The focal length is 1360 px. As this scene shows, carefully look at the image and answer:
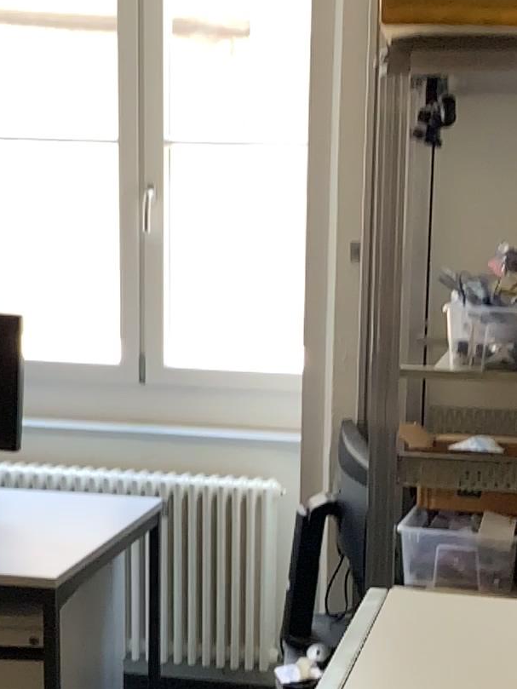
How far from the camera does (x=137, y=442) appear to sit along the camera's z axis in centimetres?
444

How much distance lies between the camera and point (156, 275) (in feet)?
14.8

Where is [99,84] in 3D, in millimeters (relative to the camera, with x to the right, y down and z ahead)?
(-505, -823, 4407)

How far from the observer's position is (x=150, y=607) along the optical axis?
4222 millimetres

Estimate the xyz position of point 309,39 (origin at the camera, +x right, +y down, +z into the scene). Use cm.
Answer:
(14, -81, 370)

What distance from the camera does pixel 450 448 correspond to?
3.20 metres

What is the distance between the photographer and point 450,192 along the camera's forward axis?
3573mm

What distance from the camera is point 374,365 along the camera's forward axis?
2.94 m

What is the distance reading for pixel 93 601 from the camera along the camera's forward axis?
11.4ft

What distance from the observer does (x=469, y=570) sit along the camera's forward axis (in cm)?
276

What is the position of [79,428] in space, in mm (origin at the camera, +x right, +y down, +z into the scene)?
(-587, 280, 4489)

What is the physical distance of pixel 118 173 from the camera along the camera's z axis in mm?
4370
